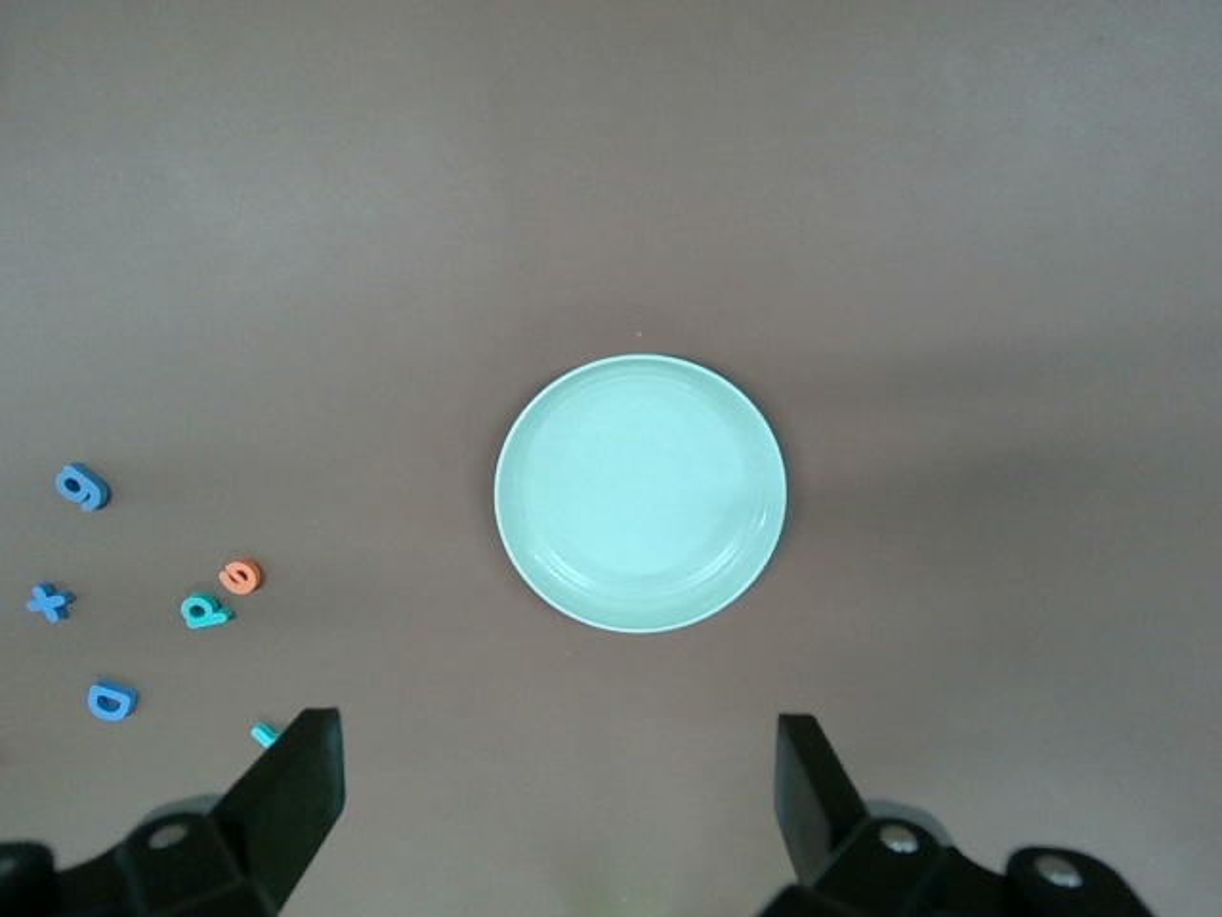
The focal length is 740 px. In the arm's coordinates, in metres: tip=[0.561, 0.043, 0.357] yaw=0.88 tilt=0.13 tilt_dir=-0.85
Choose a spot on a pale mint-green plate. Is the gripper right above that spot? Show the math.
Pale mint-green plate: pixel (638, 497)
Going straight down, the gripper lands at: (604, 424)
Gap right in the picture ≈ 0.023 m
Gap up in the picture ≈ -0.055 m
Picture right, in the arm's axes = (cos(yaw), sin(yaw)) = (cos(0.88), sin(0.88)) = (0.637, 0.771)
Picture up, in the arm's axes = (-sin(yaw), cos(yaw)) = (-0.771, 0.637)
Move = gap right * picture right + gap up * picture up = 0.023 * (0.637, 0.771) + (-0.055) * (-0.771, 0.637) = (0.057, -0.017) m
Goal = tip + move = (0.561, 0.043) + (0.057, -0.017) = (0.618, 0.026) m
Length of the move = sqrt(0.057^2 + (-0.017)^2) = 0.059 m
Lined up (within 0.02 m)? 0.059 >= 0.02, so no
